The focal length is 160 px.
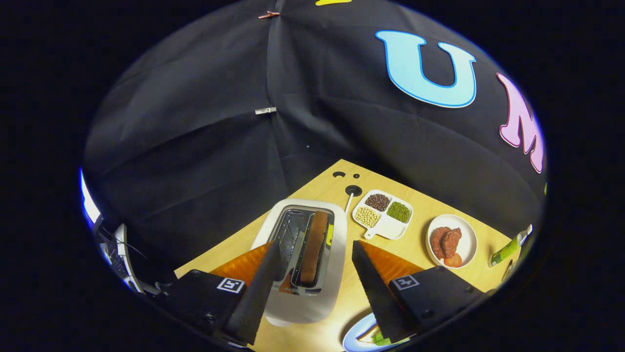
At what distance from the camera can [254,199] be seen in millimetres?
822

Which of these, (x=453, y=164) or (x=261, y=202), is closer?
(x=453, y=164)

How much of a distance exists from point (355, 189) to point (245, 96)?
2.093 feet

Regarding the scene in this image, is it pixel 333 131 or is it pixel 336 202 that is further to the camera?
pixel 333 131

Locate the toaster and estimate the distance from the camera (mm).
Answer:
[303, 259], 182 mm

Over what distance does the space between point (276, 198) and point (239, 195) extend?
0.772ft

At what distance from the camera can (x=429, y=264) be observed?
273mm

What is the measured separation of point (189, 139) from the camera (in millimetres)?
457

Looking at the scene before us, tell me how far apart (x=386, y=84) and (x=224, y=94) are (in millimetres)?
614

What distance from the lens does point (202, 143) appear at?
1.696 ft

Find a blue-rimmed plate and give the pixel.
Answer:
(352, 337)

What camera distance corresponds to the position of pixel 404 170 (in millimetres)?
542

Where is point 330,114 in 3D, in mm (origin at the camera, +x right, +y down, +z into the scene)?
(58, -328, 614)

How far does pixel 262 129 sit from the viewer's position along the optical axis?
2.320 ft

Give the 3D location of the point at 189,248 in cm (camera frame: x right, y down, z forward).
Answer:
(-68.8, 41.0, 58.3)

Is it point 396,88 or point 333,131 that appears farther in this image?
point 333,131

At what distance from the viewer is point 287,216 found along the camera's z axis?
24.6 cm

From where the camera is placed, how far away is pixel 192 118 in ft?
1.388

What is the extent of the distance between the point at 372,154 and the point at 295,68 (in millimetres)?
558
